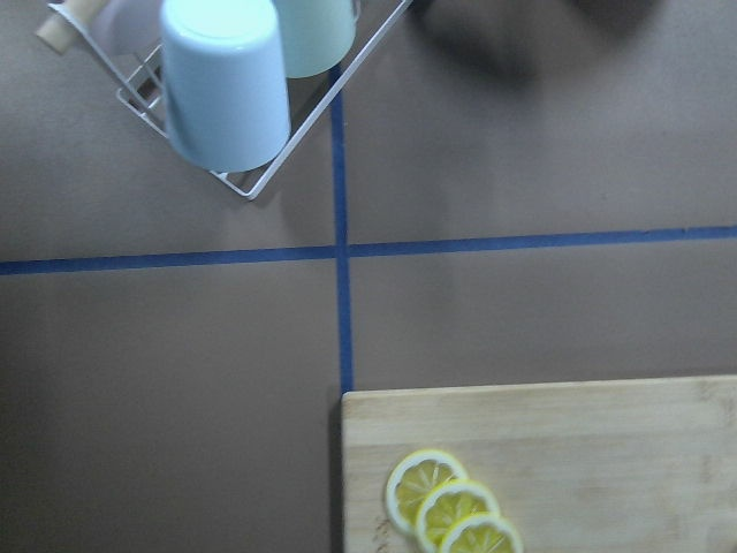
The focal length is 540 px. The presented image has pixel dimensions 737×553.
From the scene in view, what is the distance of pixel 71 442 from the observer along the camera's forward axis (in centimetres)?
39.2

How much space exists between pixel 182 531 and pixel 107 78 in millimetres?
352

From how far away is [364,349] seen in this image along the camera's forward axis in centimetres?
40.3

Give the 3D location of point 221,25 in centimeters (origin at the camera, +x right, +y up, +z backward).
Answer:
(-7.2, 12.4, -26.2)

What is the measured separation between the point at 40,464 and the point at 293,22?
0.354 meters

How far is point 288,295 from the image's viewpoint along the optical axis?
407 mm

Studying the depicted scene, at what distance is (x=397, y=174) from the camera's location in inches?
16.53

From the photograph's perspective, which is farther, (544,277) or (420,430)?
(544,277)

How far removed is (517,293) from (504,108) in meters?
0.148

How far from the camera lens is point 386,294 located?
0.408 metres

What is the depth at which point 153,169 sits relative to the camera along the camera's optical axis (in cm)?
41.8

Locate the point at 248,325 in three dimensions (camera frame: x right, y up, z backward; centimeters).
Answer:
(-9.1, -3.5, -40.4)

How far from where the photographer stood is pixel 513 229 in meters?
0.415

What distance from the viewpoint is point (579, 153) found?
42.3cm

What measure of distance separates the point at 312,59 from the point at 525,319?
0.239 meters

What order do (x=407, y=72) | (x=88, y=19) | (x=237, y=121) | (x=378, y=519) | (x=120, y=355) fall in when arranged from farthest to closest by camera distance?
(x=407, y=72), (x=120, y=355), (x=378, y=519), (x=237, y=121), (x=88, y=19)

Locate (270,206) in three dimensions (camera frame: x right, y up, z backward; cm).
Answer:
(-7.7, 5.7, -41.6)

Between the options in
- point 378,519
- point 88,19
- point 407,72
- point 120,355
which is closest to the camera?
point 88,19

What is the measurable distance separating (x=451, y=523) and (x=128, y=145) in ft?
1.216

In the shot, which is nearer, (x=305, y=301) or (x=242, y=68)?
(x=242, y=68)

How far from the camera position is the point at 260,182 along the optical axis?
1.340ft

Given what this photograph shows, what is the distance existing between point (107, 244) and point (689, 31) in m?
0.496

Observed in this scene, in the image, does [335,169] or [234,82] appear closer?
[234,82]
